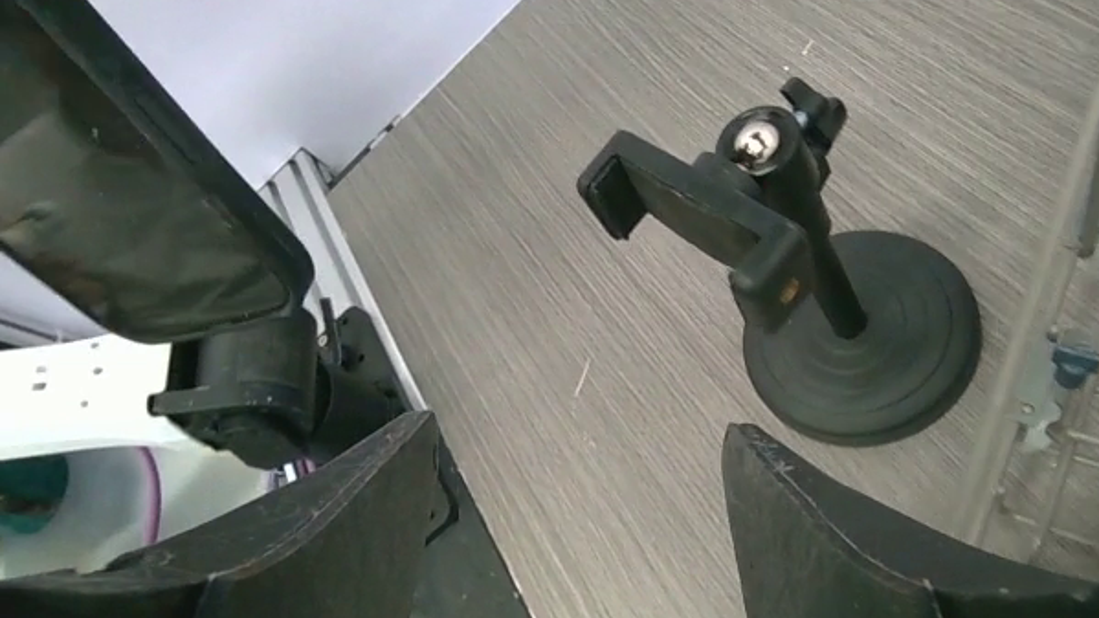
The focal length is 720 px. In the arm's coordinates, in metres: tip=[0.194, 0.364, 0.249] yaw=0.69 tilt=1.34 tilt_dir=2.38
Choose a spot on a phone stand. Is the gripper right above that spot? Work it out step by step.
Phone stand: at (861, 356)
Going straight down, the gripper lands at: (817, 578)
Gap right in the picture ≈ 0.038 m
Gap up in the picture ≈ 0.097 m
Picture right, in the arm's axes = (cos(yaw), sin(yaw)) = (cos(0.69), sin(0.69)) = (0.771, 0.637)
Picture up, in the arm's axes = (-sin(yaw), cos(yaw)) = (-0.637, 0.771)
Move = gap right × picture right + gap up × picture up = 0.038 × (0.771, 0.637) + 0.097 × (-0.637, 0.771) = (-0.032, 0.099) m
New position = tip + move = (0.194, 0.364) + (-0.032, 0.099) = (0.162, 0.463) m
Length of the move = √((-0.032)² + 0.099²) = 0.104 m
Lined up (within 0.02 m)? 0.104 ≥ 0.02, so no
